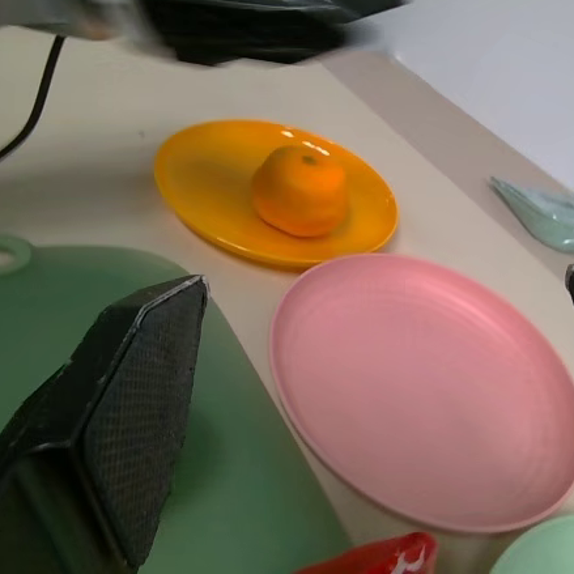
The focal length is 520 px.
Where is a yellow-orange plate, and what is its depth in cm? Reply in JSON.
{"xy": [205, 182], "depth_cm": 41.4}
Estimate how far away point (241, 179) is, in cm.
43.2
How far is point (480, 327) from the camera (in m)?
0.372
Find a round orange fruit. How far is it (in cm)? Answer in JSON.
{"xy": [300, 187], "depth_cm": 37.4}
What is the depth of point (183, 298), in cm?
8.8
